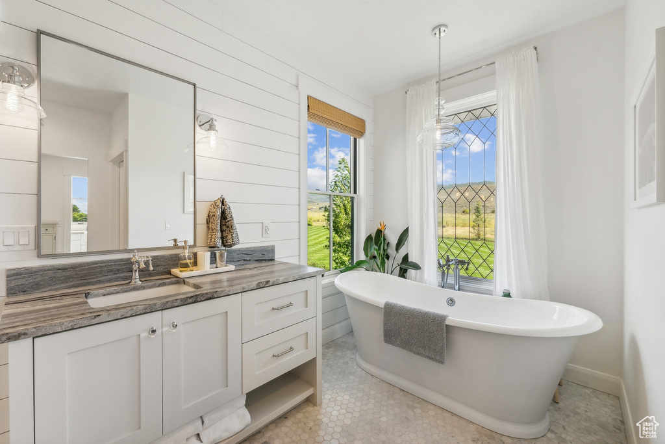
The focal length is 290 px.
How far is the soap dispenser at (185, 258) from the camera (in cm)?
177.4
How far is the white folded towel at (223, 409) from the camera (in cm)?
146.1
